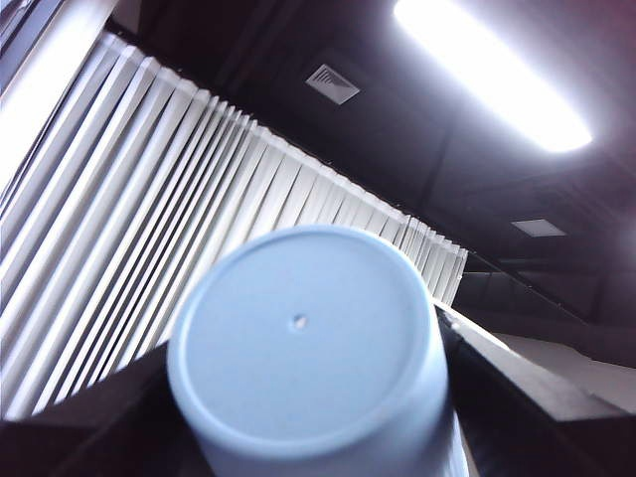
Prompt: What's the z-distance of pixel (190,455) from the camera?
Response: 109 millimeters

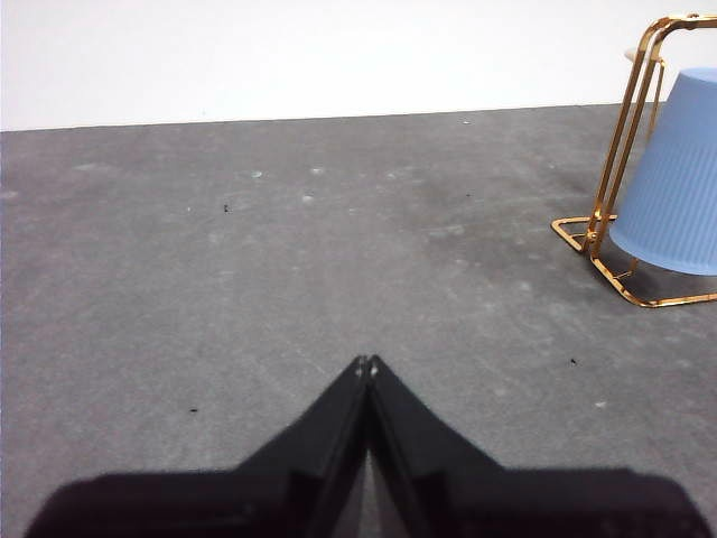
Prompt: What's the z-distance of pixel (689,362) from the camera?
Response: 306 millimeters

